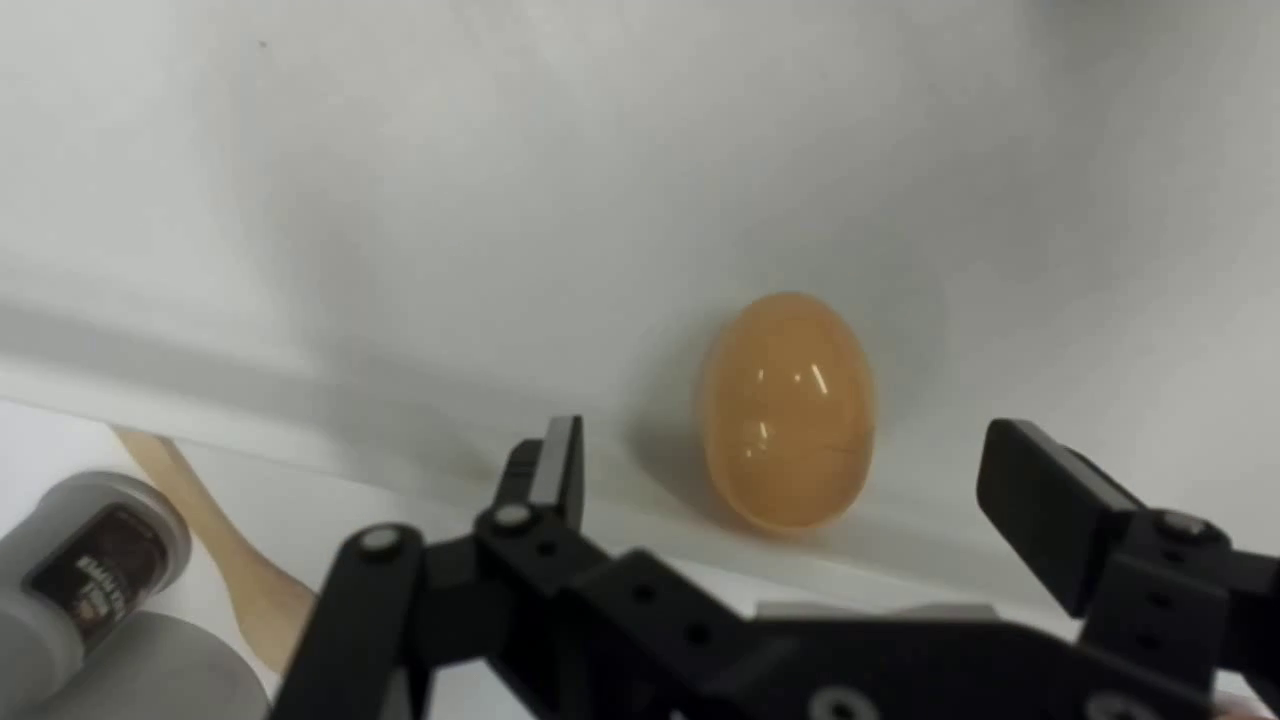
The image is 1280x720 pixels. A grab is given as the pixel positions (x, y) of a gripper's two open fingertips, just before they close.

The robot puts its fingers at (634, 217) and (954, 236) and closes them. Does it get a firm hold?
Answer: No

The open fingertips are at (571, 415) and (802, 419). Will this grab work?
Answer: No

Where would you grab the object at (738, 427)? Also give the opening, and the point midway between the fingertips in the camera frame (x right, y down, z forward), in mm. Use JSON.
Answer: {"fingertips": [[656, 390], [891, 389]], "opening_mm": 64, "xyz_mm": [36, 8, 200]}

